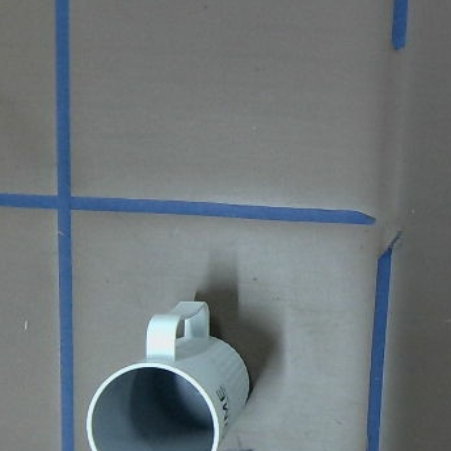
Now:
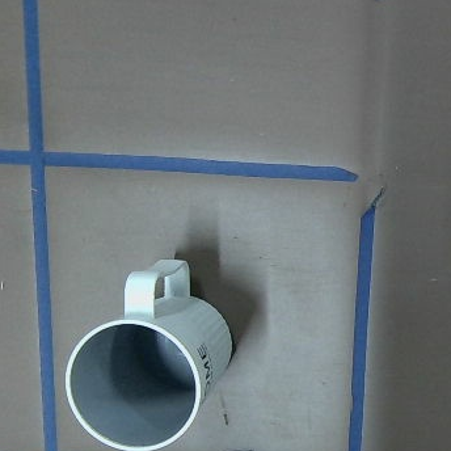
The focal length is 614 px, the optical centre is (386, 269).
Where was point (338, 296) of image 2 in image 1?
[355, 337]
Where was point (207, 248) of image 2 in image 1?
[227, 289]
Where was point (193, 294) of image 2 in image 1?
[212, 334]
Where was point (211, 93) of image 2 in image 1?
[233, 139]
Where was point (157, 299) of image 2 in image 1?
[178, 340]
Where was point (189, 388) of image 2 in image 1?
[207, 430]
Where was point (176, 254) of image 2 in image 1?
[196, 296]
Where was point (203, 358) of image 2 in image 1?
[222, 400]
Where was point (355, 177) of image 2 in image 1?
[373, 220]
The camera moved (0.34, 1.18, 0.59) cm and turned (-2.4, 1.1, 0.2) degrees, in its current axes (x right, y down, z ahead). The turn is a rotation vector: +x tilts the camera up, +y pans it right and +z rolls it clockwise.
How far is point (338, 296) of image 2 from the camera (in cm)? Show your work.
Match in image 1: (355, 337)
Lens distortion: small
Without the rotation = (355, 337) rotated by (2.4, -1.1, -0.2) degrees = (343, 311)
Shift in y = 311 - 296 = 15 px
Pixels from centre = 311 - 269 = 42 px
Depth = (focal length * move down - pixels from centre * move ahead) / shift = (614 * 1.18 - 42 * 0.59) / 15 = (724.52 - 24.78) / 15 = 699.74 / 15 = 46.6 cm
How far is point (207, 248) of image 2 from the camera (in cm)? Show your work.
Match in image 1: (227, 289)
Lens distortion: small
Without the rotation = (227, 289) rotated by (2.4, -1.1, -0.2) degrees = (214, 264)
Shift in y = 264 - 248 = 16 px
Pixels from centre = 264 - 269 = -5 px
Depth = (focal length * move down - pixels from centre * move ahead) / shift = (614 * 1.18 - (-5) * 0.59) / 16 = (724.52 - (-2.95)) / 16 = 727.47 / 16 = 45.5 cm
